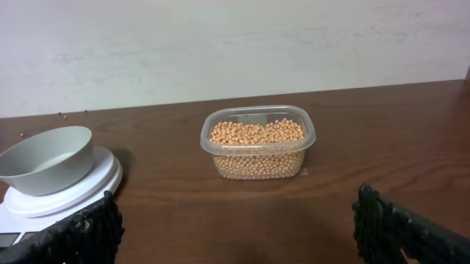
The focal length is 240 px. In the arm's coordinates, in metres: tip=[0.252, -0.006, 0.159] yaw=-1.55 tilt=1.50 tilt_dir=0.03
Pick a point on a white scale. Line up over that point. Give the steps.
White scale: pixel (30, 213)
Where the gripper would land: below the picture
Offset right in the picture ≈ -0.265 m
Offset up in the picture ≈ 0.140 m
Picture right, in the arm's axes = (cos(yaw), sin(yaw)) = (cos(-1.55), sin(-1.55)) = (0.021, -1.000)
Picture up, in the arm's axes = (-sin(yaw), cos(yaw)) = (1.000, 0.021)
Move = offset right · picture right + offset up · picture up = -0.265 · (0.021, -1.000) + 0.140 · (1.000, 0.021) = (0.134, 0.268) m
Target = tip + move = (0.252, -0.006) + (0.134, 0.268) = (0.386, 0.262) m
Distance to move = √(0.134² + 0.268²) = 0.300 m
Already lined up (within 0.02 m)? 0.300 ≥ 0.02, so no
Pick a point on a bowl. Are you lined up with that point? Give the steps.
Bowl: pixel (57, 163)
Where the gripper would land: below the picture
Offset right in the picture ≈ -0.226 m
Offset up in the picture ≈ 0.168 m
Picture right, in the arm's axes = (cos(yaw), sin(yaw)) = (cos(-1.55), sin(-1.55)) = (0.021, -1.000)
Picture up, in the arm's axes = (-sin(yaw), cos(yaw)) = (1.000, 0.021)
Move = offset right · picture right + offset up · picture up = -0.226 · (0.021, -1.000) + 0.168 · (1.000, 0.021) = (0.163, 0.230) m
Target = tip + move = (0.252, -0.006) + (0.163, 0.230) = (0.415, 0.224) m
Distance to move = √(0.163² + 0.230²) = 0.282 m
Lined up (within 0.02 m)? 0.282 ≥ 0.02, so no
